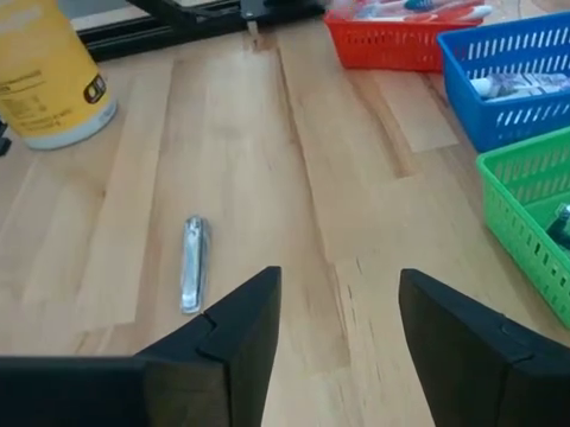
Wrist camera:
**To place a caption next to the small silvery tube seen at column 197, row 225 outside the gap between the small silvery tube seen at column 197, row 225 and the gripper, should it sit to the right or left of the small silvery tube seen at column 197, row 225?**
Left

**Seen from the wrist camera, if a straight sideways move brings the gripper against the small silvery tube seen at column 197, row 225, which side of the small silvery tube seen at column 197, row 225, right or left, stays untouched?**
Left

